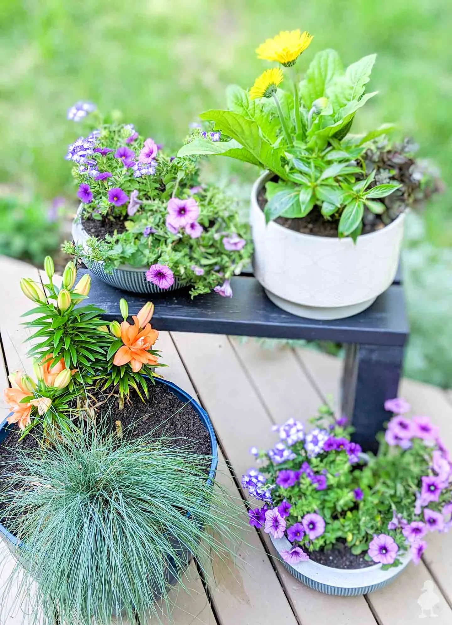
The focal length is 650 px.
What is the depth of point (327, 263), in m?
1.22
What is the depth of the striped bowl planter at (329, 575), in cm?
124.5
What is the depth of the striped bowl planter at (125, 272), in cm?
123.6
